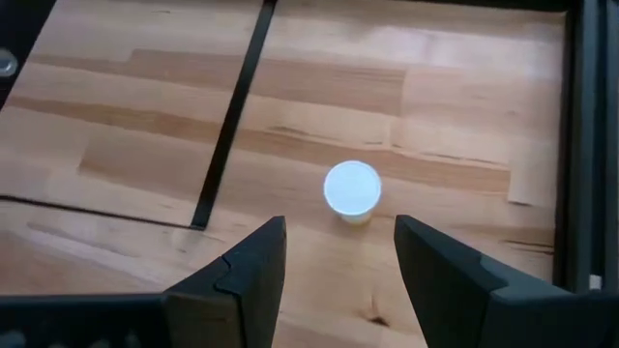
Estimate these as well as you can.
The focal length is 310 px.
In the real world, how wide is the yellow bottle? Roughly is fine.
3 centimeters
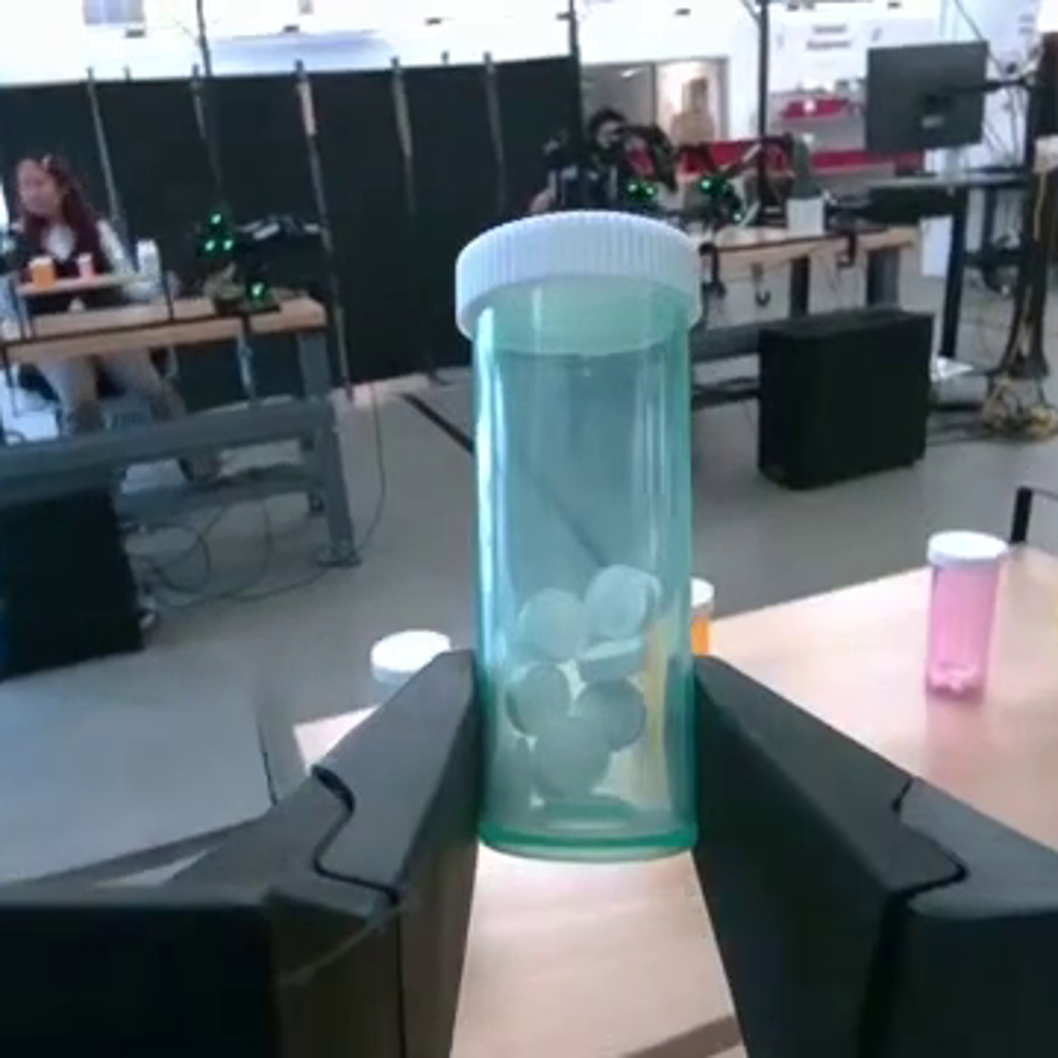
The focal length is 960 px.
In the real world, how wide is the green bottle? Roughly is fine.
2 centimeters
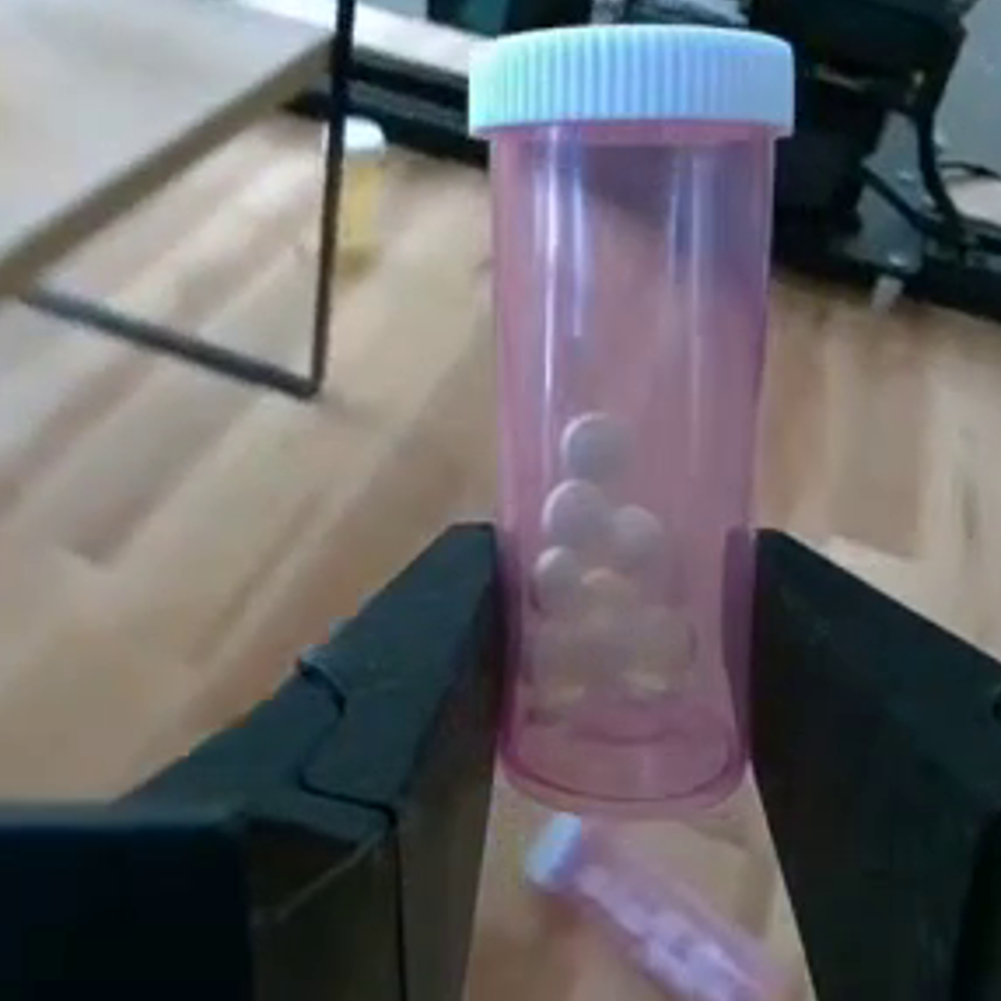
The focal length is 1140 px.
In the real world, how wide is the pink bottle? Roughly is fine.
2 centimeters
